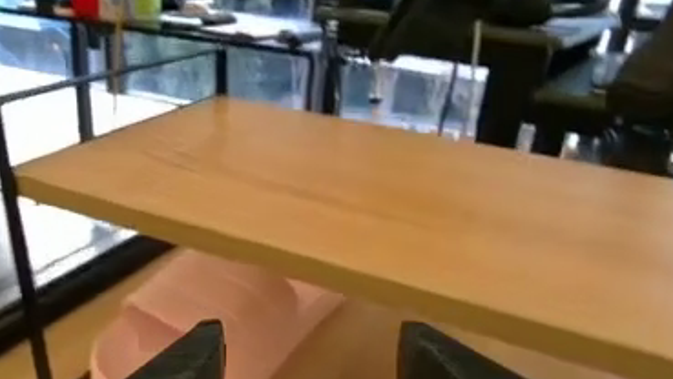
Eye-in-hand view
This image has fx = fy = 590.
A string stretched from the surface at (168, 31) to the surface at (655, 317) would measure 2.403 metres.
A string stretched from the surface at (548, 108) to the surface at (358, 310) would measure 0.754 metres.
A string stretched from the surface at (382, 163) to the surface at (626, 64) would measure 0.491 metres.
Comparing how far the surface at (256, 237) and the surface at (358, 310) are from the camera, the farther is the surface at (358, 310).
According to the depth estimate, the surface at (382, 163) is 0.333 metres from the camera.
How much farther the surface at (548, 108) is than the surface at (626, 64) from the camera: 0.381 metres.
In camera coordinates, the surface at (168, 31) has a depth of 2.374 metres.
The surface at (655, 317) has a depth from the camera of 0.205 metres.
